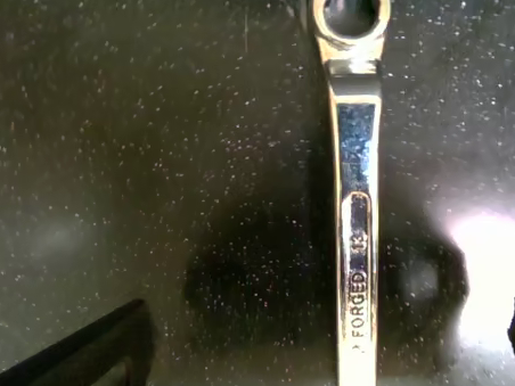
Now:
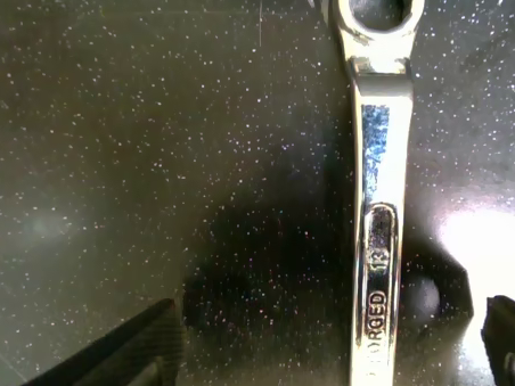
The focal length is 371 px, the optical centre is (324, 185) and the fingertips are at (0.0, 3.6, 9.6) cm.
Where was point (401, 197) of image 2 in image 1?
[376, 186]
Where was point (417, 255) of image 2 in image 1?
[396, 239]
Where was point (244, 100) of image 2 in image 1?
[234, 103]
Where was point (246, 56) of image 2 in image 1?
[234, 63]
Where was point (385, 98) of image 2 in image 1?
[357, 97]
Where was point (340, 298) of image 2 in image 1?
[327, 280]
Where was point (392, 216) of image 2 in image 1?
[368, 203]
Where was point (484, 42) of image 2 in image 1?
[450, 42]
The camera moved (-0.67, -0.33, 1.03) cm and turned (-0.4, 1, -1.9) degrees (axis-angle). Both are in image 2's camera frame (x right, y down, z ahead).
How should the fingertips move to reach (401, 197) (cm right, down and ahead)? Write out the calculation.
Match in image 1: (376, 186)
Lens distortion: small
With the camera's turn undone = (376, 186) rotated by (0.4, -1, 1.9) degrees = (369, 185)
Disparity in x = 369 − 401 = -32 px
Pixels from centre = 369 − 324 = 45 px
Depth = (focal length × move right − pixels from centre × move ahead) / disparity = (371 × (-0.67) − 45 × 1.03) / (-32) = (-248.57 − 46.35) / (-32) = -294.92 / (-32) = 9.2 cm
Right of the camera = (x − centre x) × depth / focal length = (401 − 324) × 9.2 / 371 = 1.9 cm
Down from the camera = (y − centre y) × depth / focal length = (197 − 185) × 9.2 / 371 = 0.3 cm
From the fingertips = (right, down, depth) − fingertips = (1.9, 0.3, 9.2) − (0.0, 3.6, 9.6) = (1.9, -3.3, -0.4) cm
Between the fingers? no
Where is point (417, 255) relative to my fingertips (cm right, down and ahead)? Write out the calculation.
Match in image 1: (396, 239)
Lens distortion: small
With the camera's turn undone = (396, 239) rotated by (0.4, -1, 1.9) degrees = (387, 238)
Disparity in x = 387 − 417 = -30 px
Pixels from centre = 387 − 324 = 63 px
Depth = (focal length × move right − pixels from centre × move ahead) / disparity = (371 × (-0.67) − 63 × 1.03) / (-30) = (-248.57 − 64.89) / (-30) = -313.46 / (-30) = 10.4 cm
Right of the camera = (x − centre x) × depth / focal length = (417 − 324) × 10.4 / 371 = 2.6 cm
Down from the camera = (y − centre y) × depth / focal length = (255 − 185) × 10.4 / 371 = 2.0 cm
From the fingertips = (right, down, depth) − fingertips = (2.6, 2.0, 10.4) − (0.0, 3.6, 9.6) = (2.6, -1.6, 0.8) cm
Between the fingers? no
